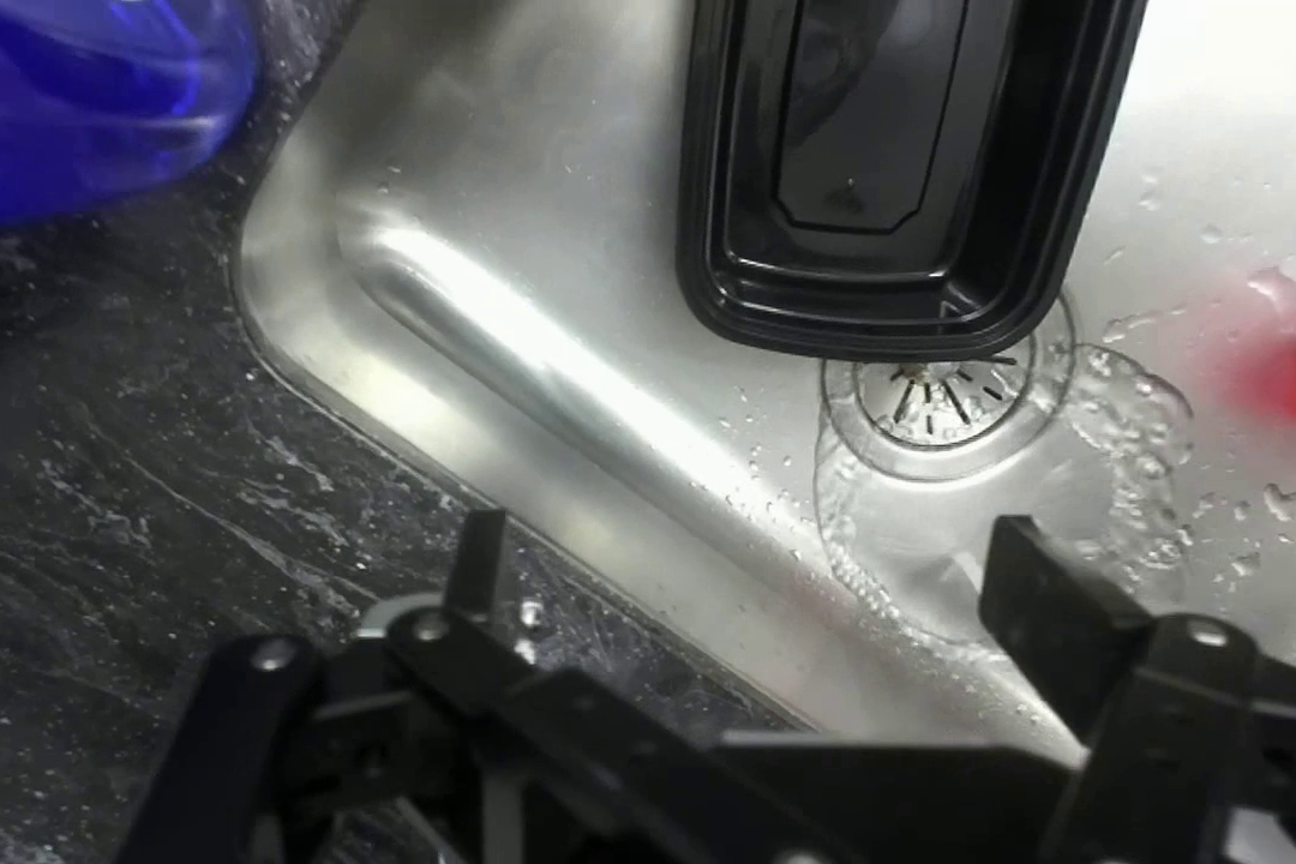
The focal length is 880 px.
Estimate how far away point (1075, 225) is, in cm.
33.0
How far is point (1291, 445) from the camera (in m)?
0.41
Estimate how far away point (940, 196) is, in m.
0.37
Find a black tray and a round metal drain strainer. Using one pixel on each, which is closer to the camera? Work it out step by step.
Black tray: pixel (904, 118), depth: about 36.2 cm
Round metal drain strainer: pixel (930, 418), depth: about 41.8 cm
Depths: 36.2 < 41.8
Closer to the camera: black tray
